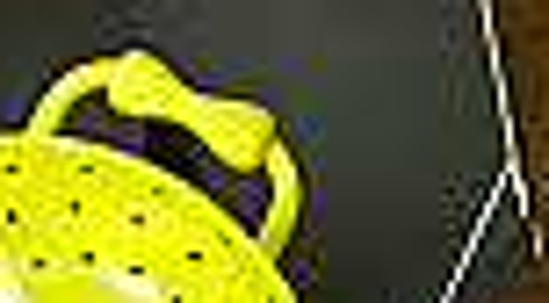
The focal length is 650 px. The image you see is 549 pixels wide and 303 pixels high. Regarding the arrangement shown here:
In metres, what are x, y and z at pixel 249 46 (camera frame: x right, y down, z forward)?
(-0.017, -0.070, 0.436)

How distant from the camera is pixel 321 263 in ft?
1.316

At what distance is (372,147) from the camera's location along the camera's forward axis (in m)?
0.407

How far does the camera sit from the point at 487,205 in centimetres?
38.7

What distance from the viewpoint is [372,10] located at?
419 millimetres

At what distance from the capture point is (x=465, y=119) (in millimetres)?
398

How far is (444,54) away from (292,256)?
0.509 feet

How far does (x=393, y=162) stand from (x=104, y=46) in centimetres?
24.5

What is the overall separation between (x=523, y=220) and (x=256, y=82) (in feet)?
0.613

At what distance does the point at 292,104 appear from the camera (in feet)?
1.386

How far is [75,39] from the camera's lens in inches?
20.43

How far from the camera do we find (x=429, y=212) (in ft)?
1.289

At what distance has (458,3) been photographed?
1.340 ft

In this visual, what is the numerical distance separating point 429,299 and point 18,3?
0.409 metres

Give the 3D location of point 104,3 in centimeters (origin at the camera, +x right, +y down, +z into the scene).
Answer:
(-13.5, -11.8, 51.5)

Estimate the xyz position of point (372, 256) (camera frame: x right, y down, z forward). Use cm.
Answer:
(5.8, 6.3, 39.5)
